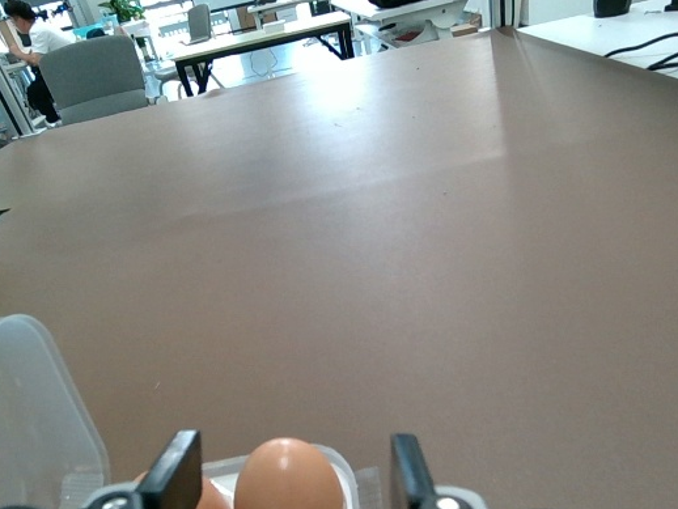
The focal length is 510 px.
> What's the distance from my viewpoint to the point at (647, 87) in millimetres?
640
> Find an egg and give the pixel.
(289, 500)
